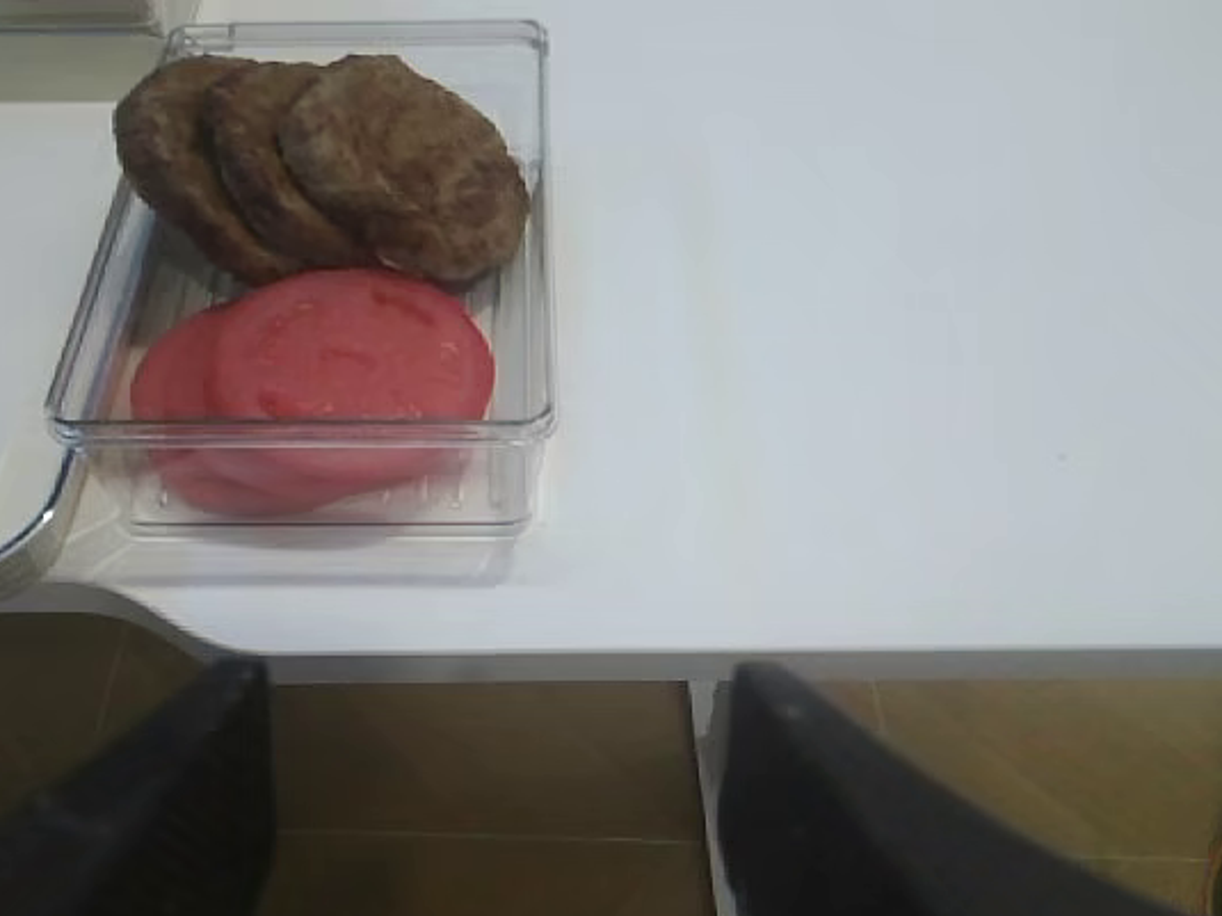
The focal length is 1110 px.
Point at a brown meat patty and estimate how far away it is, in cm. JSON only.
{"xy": [391, 154], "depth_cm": 36.0}
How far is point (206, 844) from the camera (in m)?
0.101
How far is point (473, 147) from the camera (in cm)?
38.8
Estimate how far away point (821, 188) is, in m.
0.423
